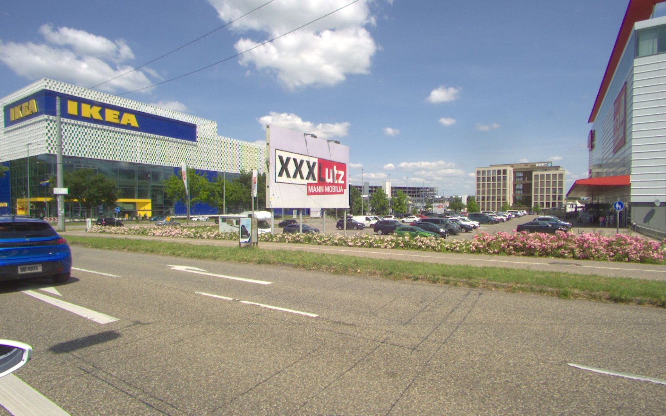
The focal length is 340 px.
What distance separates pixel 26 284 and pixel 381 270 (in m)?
7.95

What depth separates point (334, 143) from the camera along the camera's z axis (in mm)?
22734

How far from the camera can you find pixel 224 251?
12.2 metres

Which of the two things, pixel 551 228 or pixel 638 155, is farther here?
pixel 638 155

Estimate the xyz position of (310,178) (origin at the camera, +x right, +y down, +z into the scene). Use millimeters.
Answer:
(-1390, -2125, 20615)

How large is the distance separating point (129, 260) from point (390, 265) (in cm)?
873

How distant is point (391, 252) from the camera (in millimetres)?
12400

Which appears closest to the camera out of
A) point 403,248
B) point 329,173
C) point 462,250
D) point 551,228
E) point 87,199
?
point 462,250

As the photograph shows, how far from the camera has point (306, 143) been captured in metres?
20.2

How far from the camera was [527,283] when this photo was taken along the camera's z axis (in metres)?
6.98

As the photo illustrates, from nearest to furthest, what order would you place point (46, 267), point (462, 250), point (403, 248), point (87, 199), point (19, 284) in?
point (46, 267) < point (19, 284) < point (462, 250) < point (403, 248) < point (87, 199)

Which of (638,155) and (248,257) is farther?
(638,155)

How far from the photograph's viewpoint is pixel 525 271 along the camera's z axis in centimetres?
797

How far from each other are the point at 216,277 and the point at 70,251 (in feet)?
9.84

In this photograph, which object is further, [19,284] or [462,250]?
[462,250]

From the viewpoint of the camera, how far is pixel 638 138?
137 ft

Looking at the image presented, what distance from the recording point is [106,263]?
10.6 m

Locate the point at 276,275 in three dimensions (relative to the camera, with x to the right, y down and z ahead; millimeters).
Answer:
(-1460, 1499, 8712)

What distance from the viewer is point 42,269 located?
6630 millimetres

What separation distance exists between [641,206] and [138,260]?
2129 inches

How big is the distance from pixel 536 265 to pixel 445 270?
3092 mm

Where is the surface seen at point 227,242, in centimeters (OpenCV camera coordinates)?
(-530, 133, 1702)

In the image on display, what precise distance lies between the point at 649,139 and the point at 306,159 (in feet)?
149
